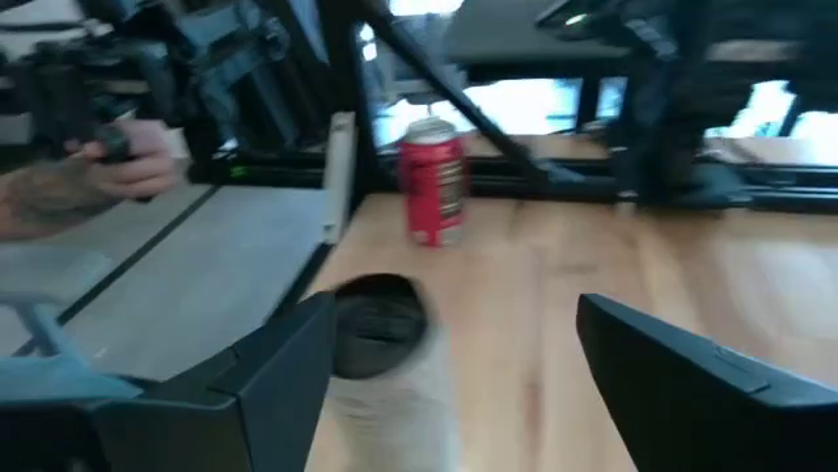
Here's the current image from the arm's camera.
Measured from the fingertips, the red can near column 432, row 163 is 28.8 cm away.
